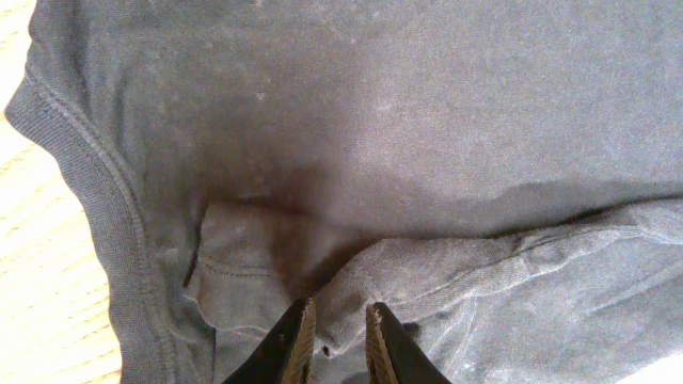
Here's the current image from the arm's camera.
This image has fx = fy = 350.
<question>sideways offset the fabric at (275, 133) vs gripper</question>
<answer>Left 26mm.</answer>
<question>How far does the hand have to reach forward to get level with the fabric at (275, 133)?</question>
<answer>Roughly 62mm.</answer>
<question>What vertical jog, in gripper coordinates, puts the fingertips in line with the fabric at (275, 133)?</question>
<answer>Up 33mm.</answer>
